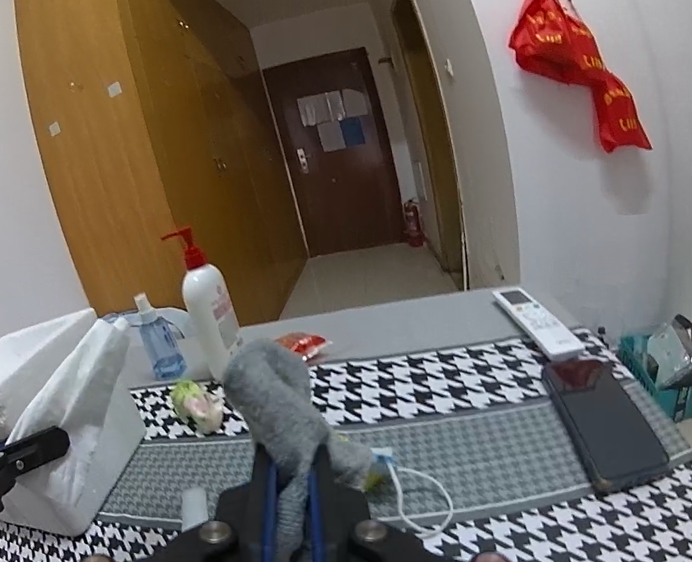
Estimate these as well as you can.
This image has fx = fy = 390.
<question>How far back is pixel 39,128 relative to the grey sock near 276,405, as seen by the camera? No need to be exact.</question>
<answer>1.2 meters.</answer>
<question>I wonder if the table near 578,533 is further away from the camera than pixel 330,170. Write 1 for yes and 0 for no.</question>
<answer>0</answer>
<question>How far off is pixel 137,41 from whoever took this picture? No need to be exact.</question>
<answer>1.3 meters.</answer>
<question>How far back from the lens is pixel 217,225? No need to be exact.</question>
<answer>1.9 meters.</answer>
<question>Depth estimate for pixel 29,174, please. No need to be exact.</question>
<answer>1.3 meters.</answer>
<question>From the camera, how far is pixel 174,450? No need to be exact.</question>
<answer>0.3 meters.</answer>
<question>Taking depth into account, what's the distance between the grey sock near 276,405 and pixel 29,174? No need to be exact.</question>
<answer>1.8 meters.</answer>
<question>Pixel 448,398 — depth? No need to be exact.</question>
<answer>0.4 meters.</answer>
